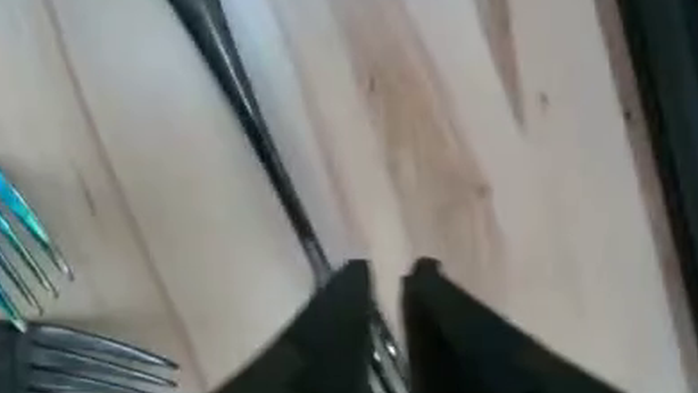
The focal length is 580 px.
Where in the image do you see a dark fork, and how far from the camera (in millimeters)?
(236, 97), 173 millimeters

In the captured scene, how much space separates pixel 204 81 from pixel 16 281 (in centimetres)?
8.1

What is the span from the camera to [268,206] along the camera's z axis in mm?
185

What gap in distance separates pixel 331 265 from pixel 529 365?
128 mm

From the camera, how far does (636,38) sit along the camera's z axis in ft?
0.66

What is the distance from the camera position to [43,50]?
16.1cm

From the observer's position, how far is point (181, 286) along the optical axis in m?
0.18

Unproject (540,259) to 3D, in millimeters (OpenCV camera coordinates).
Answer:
(69, 23, 213)

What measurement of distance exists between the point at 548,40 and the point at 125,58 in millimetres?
138

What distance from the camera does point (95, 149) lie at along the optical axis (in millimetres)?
168

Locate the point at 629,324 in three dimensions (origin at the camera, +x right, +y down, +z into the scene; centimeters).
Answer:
(10.8, 4.9, 22.7)

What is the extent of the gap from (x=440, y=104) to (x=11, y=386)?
158 mm

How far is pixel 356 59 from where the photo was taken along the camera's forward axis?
0.18m

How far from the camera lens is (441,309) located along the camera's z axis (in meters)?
0.08

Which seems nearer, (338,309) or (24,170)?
(338,309)

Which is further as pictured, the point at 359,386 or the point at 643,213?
the point at 643,213

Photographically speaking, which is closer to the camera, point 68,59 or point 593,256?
point 68,59

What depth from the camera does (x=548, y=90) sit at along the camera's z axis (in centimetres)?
20.2
